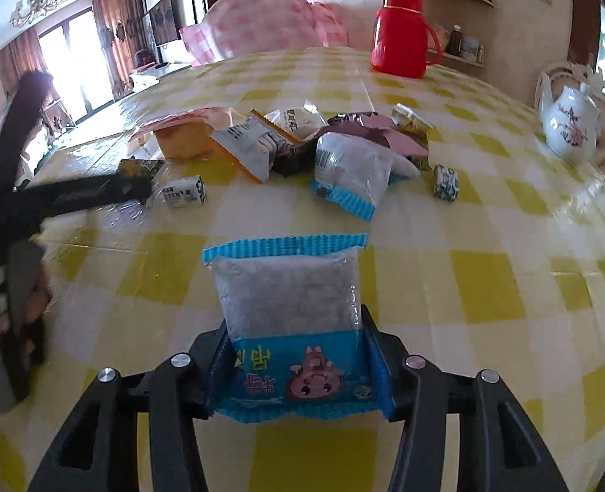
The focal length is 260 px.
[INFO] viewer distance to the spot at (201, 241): 6.7 inches.
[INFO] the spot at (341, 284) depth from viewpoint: 3.7 inches.
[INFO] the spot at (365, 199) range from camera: 5.9 inches.
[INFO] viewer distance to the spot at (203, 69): 22.8 inches.
